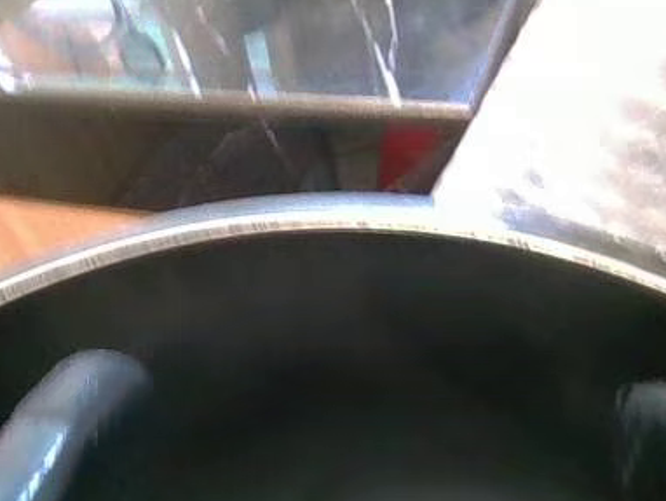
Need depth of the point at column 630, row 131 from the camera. I'd estimate 14.8 centimeters.
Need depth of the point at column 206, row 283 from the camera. I'd estimate 17.7 centimeters.
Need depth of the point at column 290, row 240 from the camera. I'd estimate 16.6 centimeters.
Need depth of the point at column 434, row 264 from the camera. I'd estimate 15.5 centimeters.
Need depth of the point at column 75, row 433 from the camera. I'd estimate 7.2 centimeters.
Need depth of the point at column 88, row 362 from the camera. I'd estimate 8.7 centimeters.
